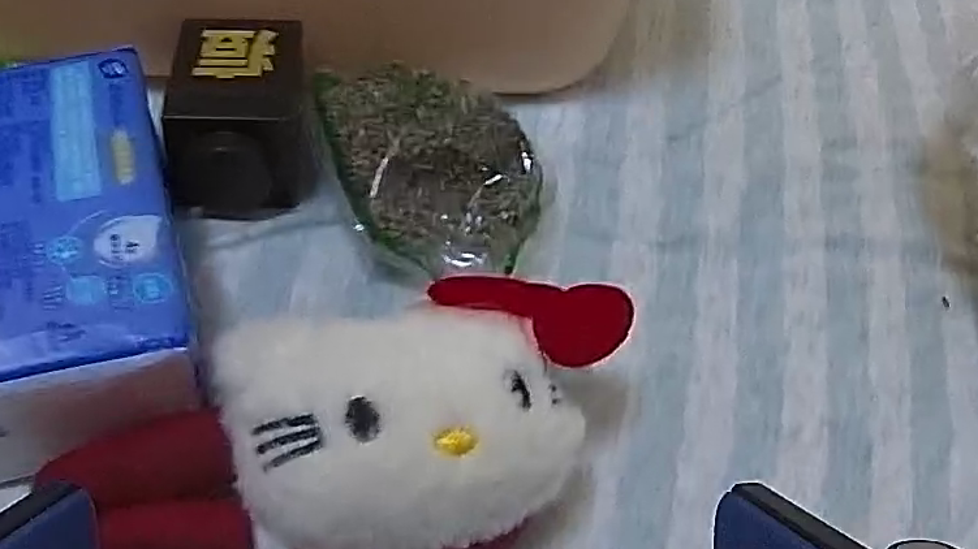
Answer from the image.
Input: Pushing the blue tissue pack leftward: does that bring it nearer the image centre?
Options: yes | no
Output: no
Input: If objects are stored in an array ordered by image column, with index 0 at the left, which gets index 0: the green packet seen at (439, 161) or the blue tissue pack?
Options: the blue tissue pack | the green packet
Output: the blue tissue pack
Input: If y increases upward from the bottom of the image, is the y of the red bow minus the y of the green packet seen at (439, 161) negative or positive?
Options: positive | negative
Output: negative
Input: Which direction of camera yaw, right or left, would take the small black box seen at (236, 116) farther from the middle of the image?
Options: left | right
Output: right
